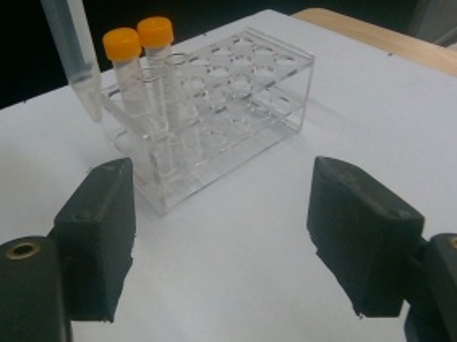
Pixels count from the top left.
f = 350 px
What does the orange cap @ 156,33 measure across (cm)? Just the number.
2.0
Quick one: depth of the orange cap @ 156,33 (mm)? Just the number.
208
